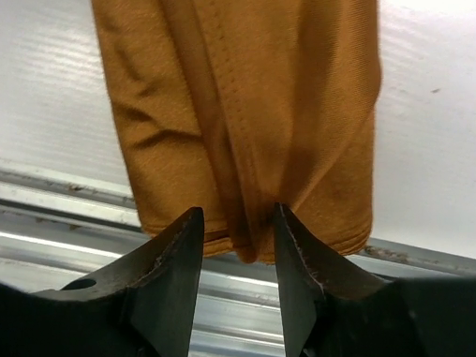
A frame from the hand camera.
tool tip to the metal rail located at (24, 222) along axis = 1.5 cm.
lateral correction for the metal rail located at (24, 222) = Left.
